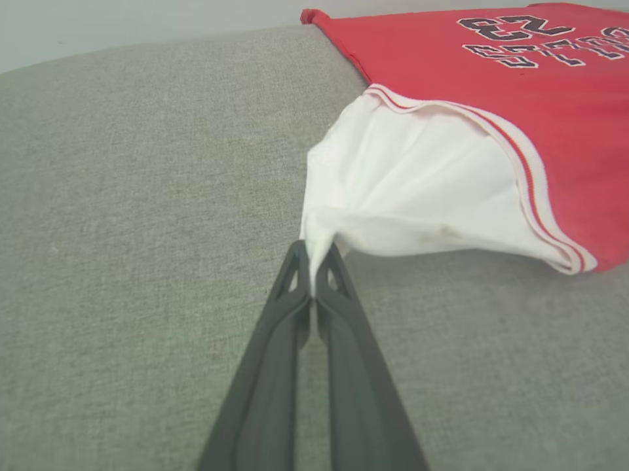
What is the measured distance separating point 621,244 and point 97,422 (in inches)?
9.72

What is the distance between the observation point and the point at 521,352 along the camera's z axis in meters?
0.135

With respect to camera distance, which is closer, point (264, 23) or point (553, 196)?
point (553, 196)

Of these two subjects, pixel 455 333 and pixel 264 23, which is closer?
pixel 455 333

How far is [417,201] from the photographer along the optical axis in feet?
0.439

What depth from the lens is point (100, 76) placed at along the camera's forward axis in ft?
0.917

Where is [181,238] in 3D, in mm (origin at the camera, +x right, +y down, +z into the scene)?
(-69, 1, 171)

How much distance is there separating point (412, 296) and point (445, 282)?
0.059 ft

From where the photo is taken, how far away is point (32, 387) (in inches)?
5.43

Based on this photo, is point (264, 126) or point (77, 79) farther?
point (77, 79)

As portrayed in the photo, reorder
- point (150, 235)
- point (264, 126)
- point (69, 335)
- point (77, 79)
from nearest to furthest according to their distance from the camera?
point (69, 335) < point (150, 235) < point (264, 126) < point (77, 79)

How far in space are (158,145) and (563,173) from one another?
0.770ft

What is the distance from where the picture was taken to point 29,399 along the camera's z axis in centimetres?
13.6

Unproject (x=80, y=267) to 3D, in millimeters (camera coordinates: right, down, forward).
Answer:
(-119, 16, 166)

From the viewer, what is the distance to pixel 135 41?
488mm

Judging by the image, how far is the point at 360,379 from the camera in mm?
61

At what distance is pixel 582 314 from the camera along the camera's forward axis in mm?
142

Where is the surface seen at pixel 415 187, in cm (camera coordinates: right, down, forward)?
(4.3, -2.1, 13.7)

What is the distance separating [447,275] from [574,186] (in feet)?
0.247

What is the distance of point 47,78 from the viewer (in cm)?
28.9

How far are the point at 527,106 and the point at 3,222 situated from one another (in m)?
0.319

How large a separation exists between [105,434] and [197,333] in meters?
0.050

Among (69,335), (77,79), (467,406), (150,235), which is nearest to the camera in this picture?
(467,406)
